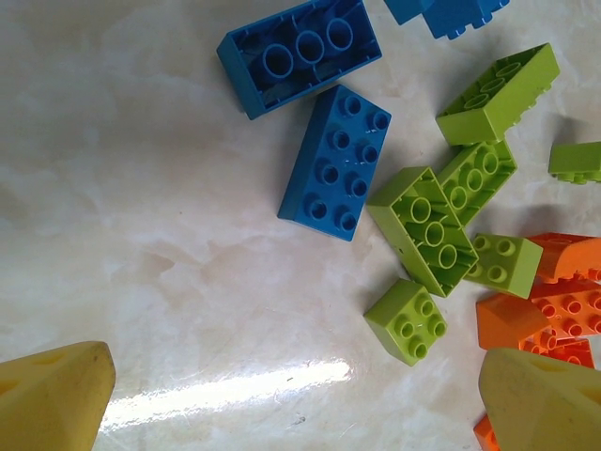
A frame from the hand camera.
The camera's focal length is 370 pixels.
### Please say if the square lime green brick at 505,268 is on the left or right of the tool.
right

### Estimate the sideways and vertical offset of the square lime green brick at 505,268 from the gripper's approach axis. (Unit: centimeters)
right by 11.8cm and down by 3.9cm

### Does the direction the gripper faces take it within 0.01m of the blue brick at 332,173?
nope

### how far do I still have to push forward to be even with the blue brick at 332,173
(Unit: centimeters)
8.7cm

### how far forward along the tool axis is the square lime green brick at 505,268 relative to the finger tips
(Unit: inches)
4.3in

